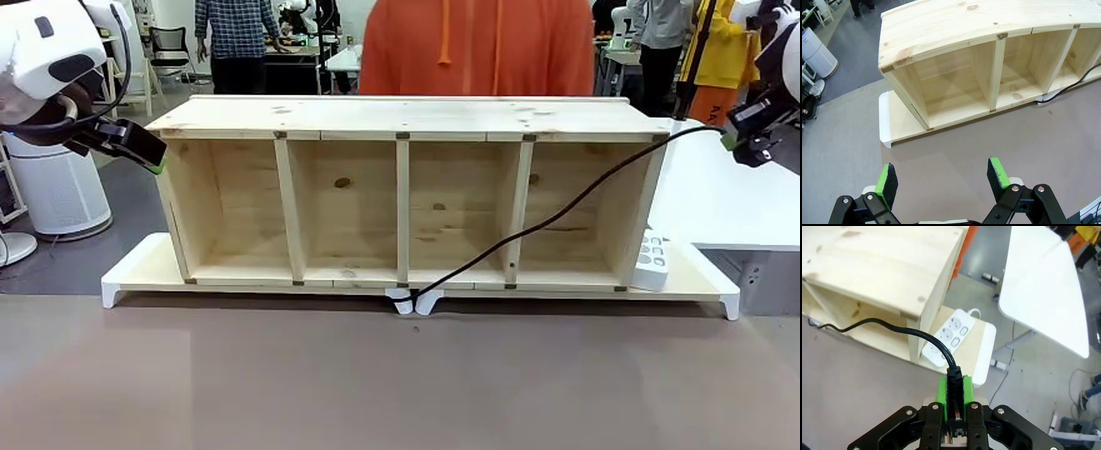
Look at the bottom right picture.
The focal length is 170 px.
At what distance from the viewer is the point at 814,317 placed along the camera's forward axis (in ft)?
1.276

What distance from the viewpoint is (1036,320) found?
682mm

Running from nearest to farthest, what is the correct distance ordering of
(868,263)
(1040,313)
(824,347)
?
(868,263)
(824,347)
(1040,313)

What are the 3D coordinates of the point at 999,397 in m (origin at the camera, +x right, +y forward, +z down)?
(0.418, 1.443, 0.511)

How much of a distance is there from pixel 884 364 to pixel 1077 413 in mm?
2225

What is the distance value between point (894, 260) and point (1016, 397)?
5.183 ft

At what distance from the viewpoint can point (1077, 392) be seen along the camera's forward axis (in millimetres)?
1668

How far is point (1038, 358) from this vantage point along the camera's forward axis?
1.668 meters

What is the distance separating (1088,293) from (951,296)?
108.52 inches

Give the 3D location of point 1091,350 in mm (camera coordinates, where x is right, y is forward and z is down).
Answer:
(2085, 1962, 139)

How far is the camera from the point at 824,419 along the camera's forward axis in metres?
0.365

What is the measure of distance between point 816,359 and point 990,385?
1.341 m

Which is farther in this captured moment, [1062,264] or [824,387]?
[1062,264]

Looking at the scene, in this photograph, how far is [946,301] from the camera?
1.637 m

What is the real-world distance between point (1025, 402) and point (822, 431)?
1.612 metres

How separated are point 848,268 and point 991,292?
1.780 m

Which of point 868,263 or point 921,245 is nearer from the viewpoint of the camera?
point 868,263

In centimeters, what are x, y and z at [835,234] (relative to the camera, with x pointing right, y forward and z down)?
(-19.5, 18.9, -17.7)

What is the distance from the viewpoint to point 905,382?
0.465 metres

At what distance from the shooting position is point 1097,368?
6.206 ft

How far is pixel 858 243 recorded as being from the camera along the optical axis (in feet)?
0.629

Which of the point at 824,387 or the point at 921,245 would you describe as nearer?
the point at 921,245

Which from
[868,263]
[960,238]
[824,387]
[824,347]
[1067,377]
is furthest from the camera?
[1067,377]
